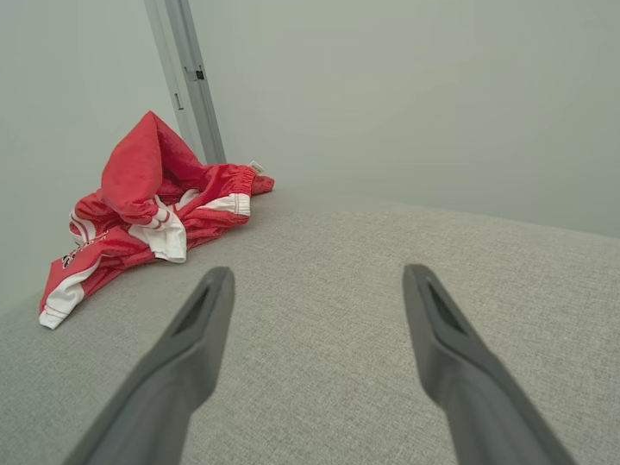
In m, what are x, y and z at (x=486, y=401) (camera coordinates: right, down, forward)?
(0.030, 0.029, 0.072)

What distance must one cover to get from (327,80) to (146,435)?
2.756ft

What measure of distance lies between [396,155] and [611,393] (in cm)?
62.5

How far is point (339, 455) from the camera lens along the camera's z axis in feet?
0.76

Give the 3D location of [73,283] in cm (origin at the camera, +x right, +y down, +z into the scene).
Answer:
(-22.7, 4.9, 40.2)

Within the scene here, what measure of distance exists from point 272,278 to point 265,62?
65.3cm

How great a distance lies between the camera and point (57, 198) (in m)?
0.78

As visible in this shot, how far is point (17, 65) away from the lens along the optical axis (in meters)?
0.69

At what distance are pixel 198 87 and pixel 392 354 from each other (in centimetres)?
88.9

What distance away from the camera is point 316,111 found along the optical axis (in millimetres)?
880

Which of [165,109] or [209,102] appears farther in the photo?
[209,102]

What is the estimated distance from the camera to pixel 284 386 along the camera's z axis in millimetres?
279

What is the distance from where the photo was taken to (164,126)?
1.593 feet

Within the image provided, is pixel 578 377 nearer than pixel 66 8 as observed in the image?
Yes

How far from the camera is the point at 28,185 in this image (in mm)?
738

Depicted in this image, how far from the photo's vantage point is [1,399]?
32.5 cm

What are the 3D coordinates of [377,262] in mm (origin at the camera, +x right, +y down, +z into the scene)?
(62, 28, 392)

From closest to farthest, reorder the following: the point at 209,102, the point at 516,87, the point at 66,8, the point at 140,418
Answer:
the point at 140,418 → the point at 516,87 → the point at 66,8 → the point at 209,102

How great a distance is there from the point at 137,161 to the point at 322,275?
232 mm

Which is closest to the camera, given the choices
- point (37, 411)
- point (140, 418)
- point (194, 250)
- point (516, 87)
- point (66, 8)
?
point (140, 418)

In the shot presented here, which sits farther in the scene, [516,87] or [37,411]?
[516,87]

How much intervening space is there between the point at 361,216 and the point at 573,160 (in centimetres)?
37.4

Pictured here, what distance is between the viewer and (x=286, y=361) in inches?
11.72
